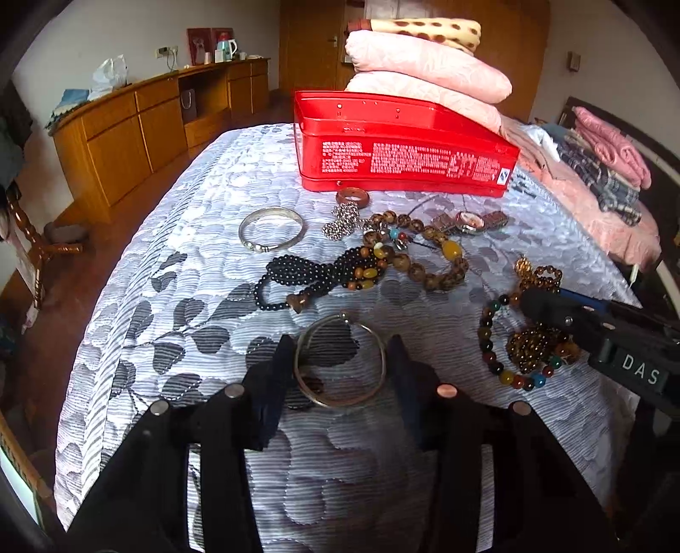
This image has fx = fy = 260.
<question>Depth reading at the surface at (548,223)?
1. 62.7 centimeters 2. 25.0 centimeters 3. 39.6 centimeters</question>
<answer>2.</answer>
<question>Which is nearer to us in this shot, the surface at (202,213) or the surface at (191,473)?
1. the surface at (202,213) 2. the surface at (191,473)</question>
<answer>2.</answer>
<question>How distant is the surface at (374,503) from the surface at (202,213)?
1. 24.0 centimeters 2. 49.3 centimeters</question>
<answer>1.</answer>
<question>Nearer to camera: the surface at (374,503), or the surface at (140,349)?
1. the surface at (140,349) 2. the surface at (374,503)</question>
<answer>2.</answer>
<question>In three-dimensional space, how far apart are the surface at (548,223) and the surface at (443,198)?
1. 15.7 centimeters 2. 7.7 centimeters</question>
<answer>1.</answer>
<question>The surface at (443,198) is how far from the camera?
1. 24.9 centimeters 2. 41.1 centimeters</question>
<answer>1.</answer>
